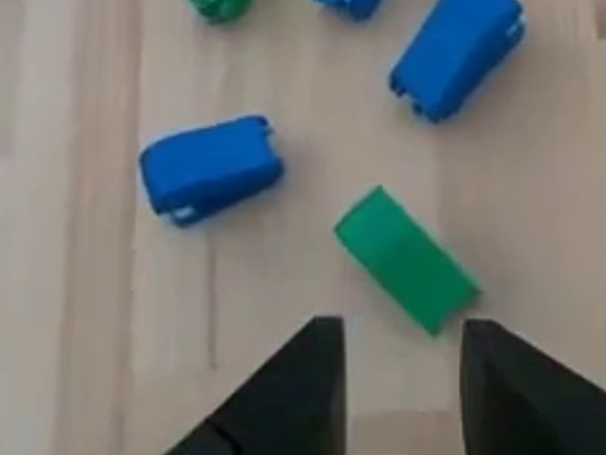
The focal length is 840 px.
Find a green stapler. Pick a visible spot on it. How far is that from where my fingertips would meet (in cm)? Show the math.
Where the fingertips would meet: at (416, 362), depth ≈ 10.9 cm
Green stapler: at (409, 258), depth ≈ 21.1 cm
Ahead = object depth − fingertip depth = 21.1 − 10.9 = 10.2 cm
Right of the fingertips ≈ 0.8 cm
Down from the fingertips ≈ -0.9 cm
Straight-line distance = √(ahead² + right² + down²) = √(10.2² + 0.8² + (-0.9)²) = 10.3 cm
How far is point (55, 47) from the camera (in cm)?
28.3
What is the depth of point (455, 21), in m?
0.22
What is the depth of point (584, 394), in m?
0.08
